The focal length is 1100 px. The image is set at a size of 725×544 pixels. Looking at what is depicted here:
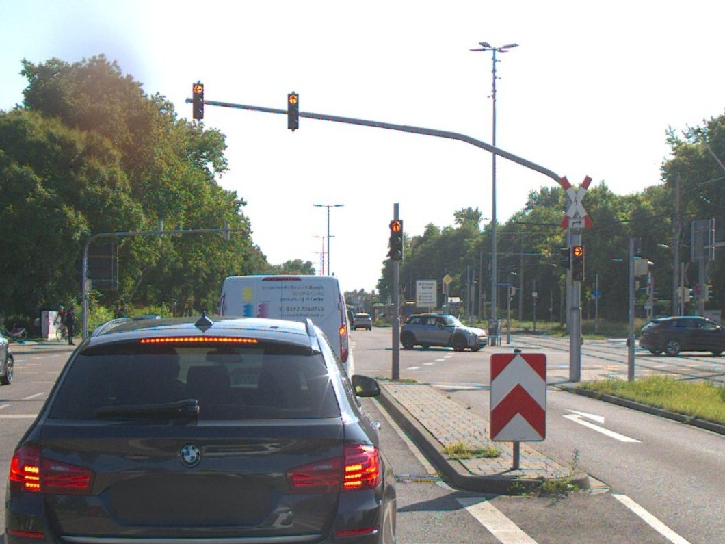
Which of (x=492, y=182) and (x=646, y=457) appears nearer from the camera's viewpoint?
(x=646, y=457)

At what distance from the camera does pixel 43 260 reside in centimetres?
5509

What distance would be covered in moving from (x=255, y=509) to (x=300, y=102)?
22830mm

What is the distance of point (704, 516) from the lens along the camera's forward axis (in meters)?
8.56

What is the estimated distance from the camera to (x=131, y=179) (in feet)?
217

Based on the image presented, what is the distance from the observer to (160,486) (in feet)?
14.8

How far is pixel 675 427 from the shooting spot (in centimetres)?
1570

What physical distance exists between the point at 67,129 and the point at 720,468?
5533 centimetres

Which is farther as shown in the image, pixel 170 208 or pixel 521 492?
pixel 170 208

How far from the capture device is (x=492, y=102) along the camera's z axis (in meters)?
55.8

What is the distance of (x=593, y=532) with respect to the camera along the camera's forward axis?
793 cm

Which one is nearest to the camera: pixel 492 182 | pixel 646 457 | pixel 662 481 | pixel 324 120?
pixel 662 481

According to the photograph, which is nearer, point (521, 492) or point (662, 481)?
point (521, 492)

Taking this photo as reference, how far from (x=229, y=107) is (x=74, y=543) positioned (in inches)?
913

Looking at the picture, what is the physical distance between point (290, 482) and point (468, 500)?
5.01m

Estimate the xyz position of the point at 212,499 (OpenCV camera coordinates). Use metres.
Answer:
(-0.61, 0.89, 4.46)

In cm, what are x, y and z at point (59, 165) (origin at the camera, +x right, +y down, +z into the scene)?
(-1588, -533, 5750)

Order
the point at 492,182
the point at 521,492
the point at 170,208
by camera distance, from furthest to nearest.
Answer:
the point at 170,208 > the point at 492,182 > the point at 521,492

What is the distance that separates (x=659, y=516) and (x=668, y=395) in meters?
12.6

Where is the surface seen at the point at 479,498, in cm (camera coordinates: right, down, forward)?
(96, 177, 905)

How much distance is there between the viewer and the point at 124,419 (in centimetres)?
452

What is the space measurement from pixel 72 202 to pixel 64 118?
10.3 metres

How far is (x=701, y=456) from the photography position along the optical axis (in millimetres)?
12247
